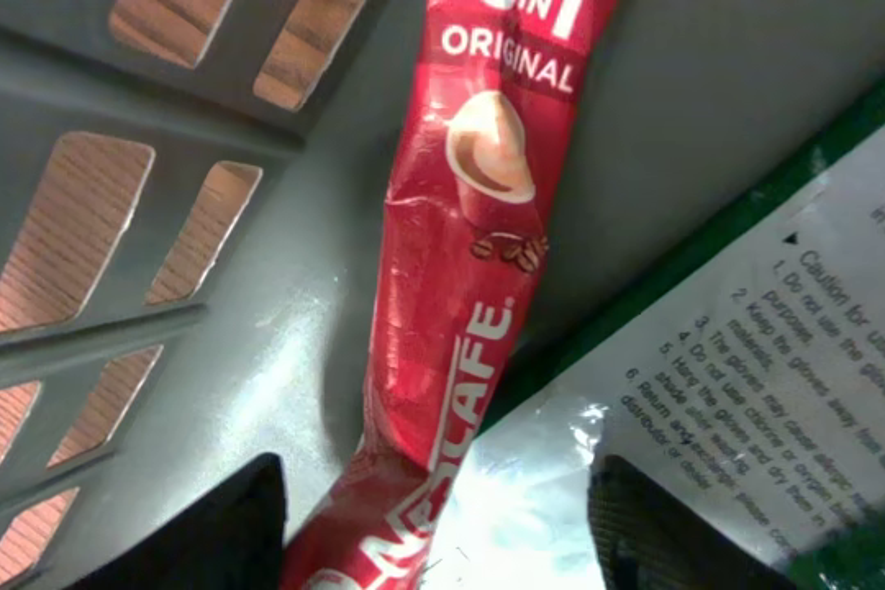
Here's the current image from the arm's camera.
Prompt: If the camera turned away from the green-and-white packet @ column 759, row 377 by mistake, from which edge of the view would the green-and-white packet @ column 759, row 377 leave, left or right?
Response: right

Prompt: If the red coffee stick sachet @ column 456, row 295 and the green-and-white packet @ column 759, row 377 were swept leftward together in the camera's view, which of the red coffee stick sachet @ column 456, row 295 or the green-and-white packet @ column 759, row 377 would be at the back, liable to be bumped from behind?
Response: the green-and-white packet

